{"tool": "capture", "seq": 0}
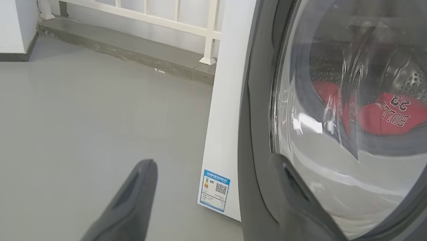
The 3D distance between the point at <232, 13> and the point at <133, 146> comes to 57 centimeters.
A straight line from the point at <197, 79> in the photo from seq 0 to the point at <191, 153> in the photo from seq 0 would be 52 centimeters long.
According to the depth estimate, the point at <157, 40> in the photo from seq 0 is 139 centimeters from the camera.
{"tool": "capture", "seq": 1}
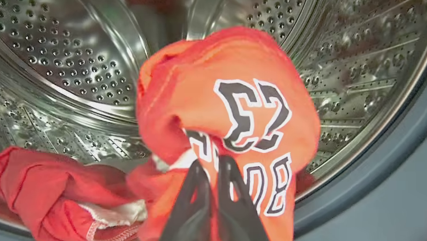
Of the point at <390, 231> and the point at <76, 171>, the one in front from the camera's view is the point at <390, 231>.
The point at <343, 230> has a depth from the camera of 19 centimeters.
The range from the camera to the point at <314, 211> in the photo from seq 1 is 21 centimeters.
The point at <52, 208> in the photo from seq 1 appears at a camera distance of 19 centimeters.
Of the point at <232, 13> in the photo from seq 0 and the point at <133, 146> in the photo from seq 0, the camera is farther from the point at <133, 146> in the photo from seq 0.
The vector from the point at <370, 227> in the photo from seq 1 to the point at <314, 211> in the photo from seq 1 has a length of 4 centimeters.
